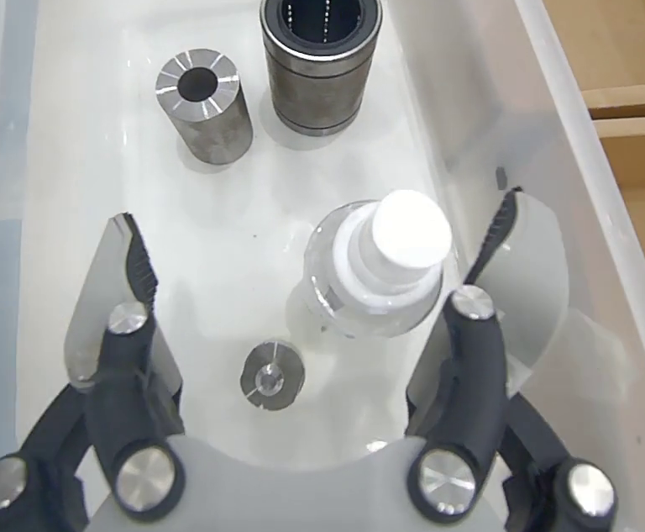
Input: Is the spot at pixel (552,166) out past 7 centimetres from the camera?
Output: Yes
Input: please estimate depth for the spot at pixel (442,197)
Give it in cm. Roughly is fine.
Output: 22 centimetres
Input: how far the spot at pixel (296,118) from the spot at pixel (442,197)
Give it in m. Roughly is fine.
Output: 0.09 metres
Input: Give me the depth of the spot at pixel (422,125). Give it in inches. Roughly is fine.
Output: 9 inches
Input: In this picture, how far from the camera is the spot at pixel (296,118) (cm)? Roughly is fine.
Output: 20 centimetres
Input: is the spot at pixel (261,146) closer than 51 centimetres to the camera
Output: Yes
